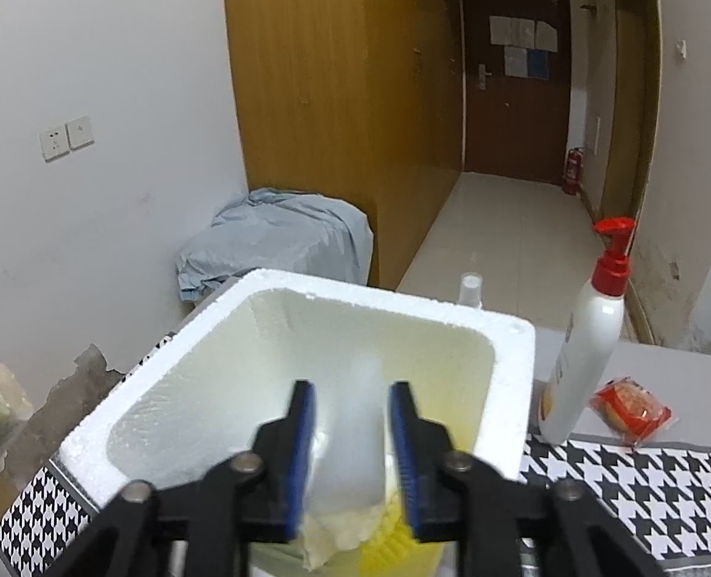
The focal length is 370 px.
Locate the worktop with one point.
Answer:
[653, 496]

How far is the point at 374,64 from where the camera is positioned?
1139 mm

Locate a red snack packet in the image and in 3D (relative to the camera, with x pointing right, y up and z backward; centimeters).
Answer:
(633, 410), at (26.6, -11.4, -26.5)

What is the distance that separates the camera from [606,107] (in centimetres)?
206.0

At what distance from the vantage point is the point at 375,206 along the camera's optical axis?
54.48 inches

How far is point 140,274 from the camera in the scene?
109.8cm

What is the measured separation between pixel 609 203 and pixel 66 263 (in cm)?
304.1

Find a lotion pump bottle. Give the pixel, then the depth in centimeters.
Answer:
[586, 350], 22.5 centimeters

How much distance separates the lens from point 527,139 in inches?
123.84

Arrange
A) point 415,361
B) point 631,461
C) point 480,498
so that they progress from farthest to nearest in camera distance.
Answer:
point 631,461 > point 415,361 > point 480,498

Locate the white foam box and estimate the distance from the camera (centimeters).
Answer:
(513, 357), 15.9 centimeters

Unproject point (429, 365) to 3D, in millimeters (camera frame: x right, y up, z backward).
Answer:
(41, -42, -198)

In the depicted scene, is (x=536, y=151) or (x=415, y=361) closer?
(x=415, y=361)

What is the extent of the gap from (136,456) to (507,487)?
0.159m

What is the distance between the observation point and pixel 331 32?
3.454 ft

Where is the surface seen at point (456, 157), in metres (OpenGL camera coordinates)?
(0.919, 1.187, -3.134)

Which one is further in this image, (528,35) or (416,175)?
(528,35)

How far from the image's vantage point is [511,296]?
1.762 m

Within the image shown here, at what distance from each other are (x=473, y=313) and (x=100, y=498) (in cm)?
19.6

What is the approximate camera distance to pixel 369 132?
1222mm

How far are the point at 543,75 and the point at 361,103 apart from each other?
8.931ft
